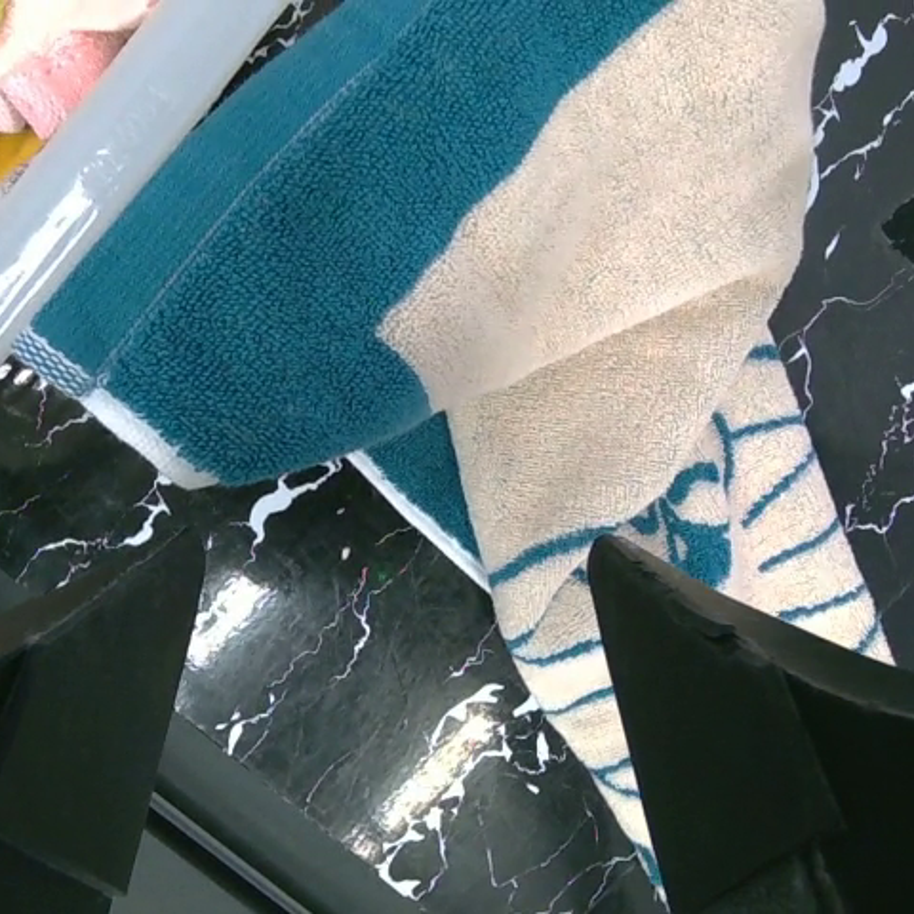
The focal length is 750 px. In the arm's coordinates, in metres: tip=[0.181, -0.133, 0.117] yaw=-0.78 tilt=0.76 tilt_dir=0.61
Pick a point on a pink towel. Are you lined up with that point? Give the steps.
Pink towel: pixel (54, 46)
Going straight down, the gripper lands at: (341, 480)
Error right in the picture ≈ -0.072 m
Error up in the picture ≈ 0.110 m
Picture right, in the arm's axes = (cos(yaw), sin(yaw)) = (cos(-0.78), sin(-0.78)) = (0.711, -0.703)
Picture up, in the arm's axes = (-sin(yaw), cos(yaw)) = (0.703, 0.711)
Move = error right × picture right + error up × picture up = -0.072 × (0.711, -0.703) + 0.110 × (0.703, 0.711) = (0.026, 0.129) m
Goal = tip + move = (0.181, -0.133) + (0.026, 0.129) = (0.207, -0.004) m
Length of the move = √(0.026² + 0.129²) = 0.132 m
Lined up (within 0.02 m)? 0.132 ≥ 0.02, so no
